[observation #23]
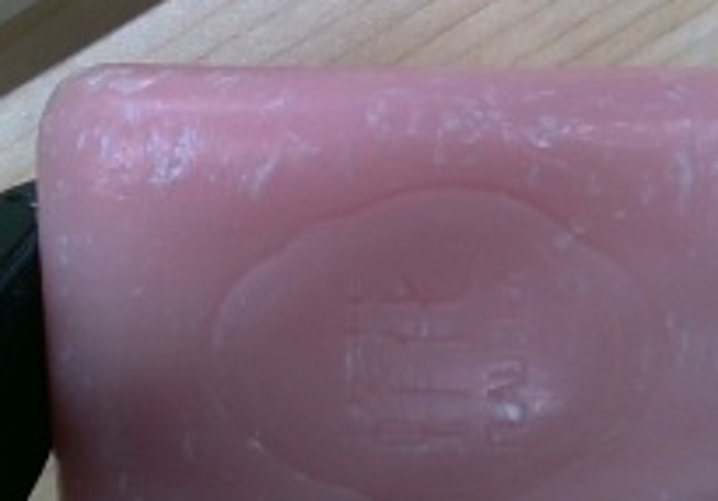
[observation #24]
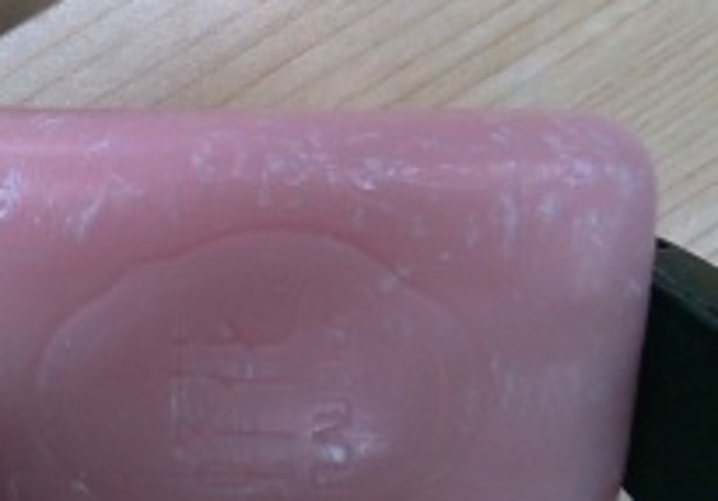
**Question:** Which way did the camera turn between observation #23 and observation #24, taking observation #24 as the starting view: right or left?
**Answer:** left

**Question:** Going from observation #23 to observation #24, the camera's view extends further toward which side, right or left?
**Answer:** right

